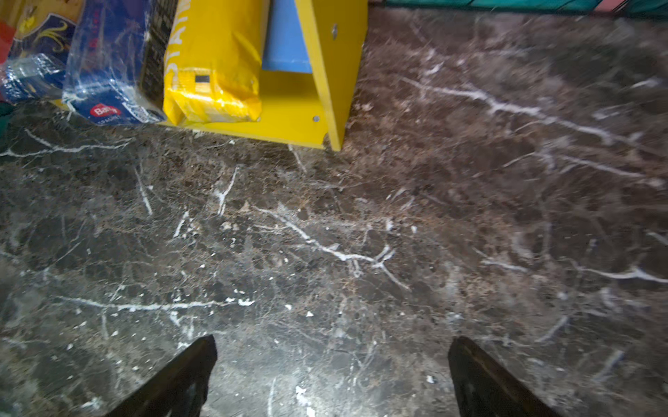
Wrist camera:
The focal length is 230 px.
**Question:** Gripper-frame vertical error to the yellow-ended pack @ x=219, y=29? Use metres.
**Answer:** 0.124 metres up

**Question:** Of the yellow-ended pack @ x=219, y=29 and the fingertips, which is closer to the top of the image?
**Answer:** the yellow-ended pack @ x=219, y=29

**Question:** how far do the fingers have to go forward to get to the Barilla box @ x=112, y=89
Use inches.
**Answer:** 5.3 inches

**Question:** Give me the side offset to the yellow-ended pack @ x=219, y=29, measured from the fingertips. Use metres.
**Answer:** 0.078 metres left

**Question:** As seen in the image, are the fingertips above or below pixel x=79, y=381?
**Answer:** above

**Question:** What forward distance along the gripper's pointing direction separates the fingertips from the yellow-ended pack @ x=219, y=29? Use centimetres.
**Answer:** 14.6 centimetres

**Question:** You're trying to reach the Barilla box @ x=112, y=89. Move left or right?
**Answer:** left

